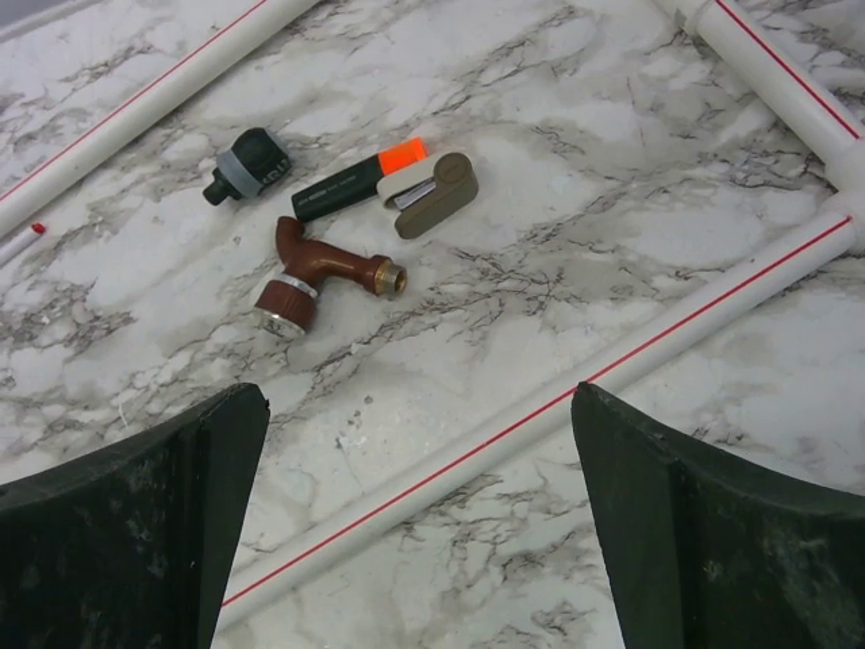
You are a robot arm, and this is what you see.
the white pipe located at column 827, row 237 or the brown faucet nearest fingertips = the brown faucet
